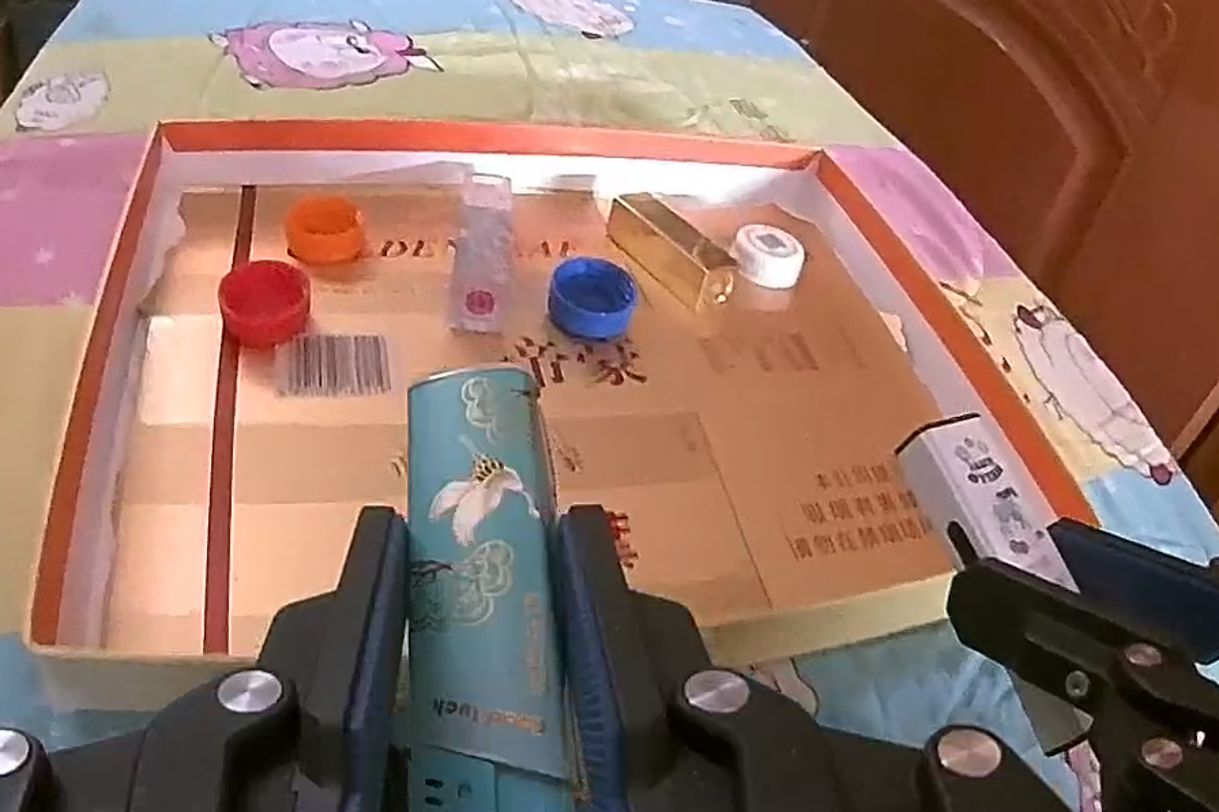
The red cap located at (263, 293) is roughly three centimetres across.
